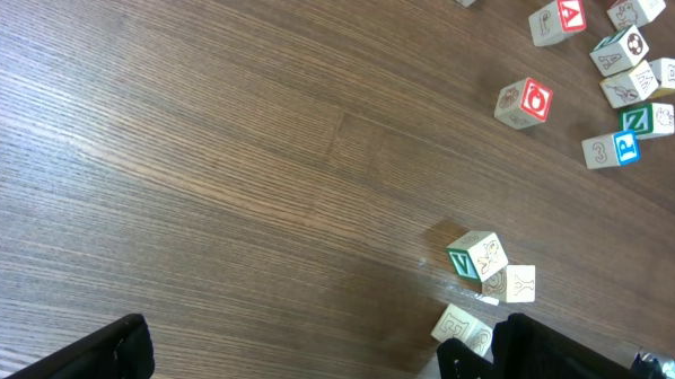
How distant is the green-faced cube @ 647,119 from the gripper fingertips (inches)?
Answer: 16.7 in
